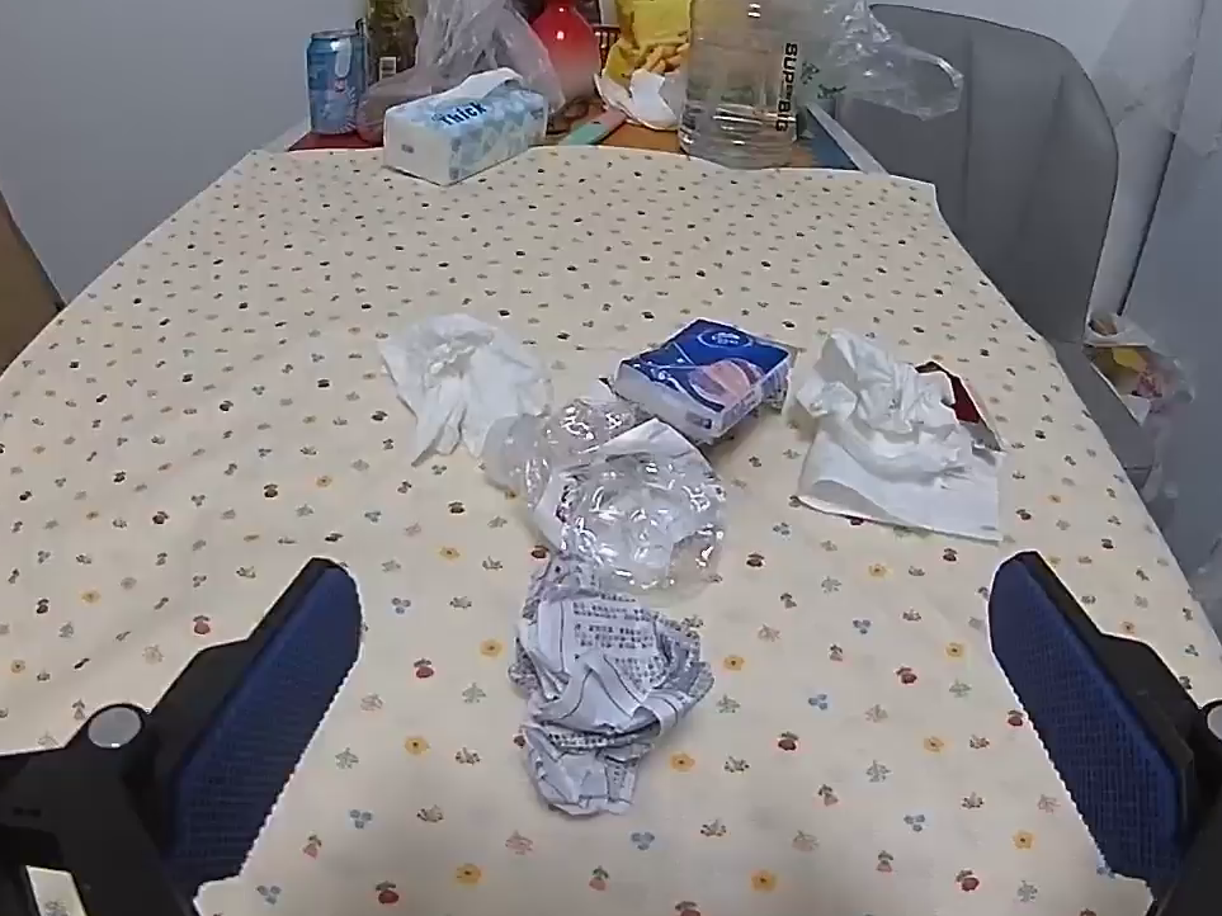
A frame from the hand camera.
Prompt: Splitting the picture with one vertical line so the white tissue and the blue packet seen at <703, 376> land on different sides, which side gets the blue packet seen at <703, 376>: left or right?
Response: Right

Prompt: If you removed whichever of the blue packet seen at <703, 376> or the white tissue is further right in the image, which would remain?
Response: The white tissue

